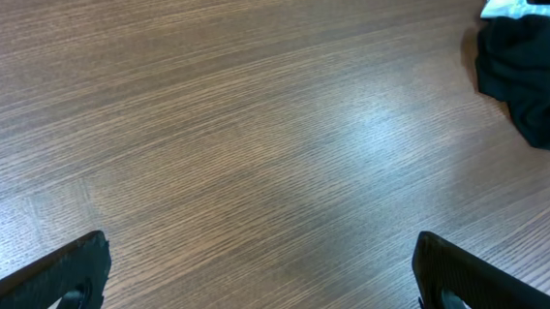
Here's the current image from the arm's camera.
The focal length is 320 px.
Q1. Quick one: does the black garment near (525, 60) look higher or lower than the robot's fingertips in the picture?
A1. higher

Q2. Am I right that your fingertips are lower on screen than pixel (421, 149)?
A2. yes

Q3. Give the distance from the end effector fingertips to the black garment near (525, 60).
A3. 16.2 in

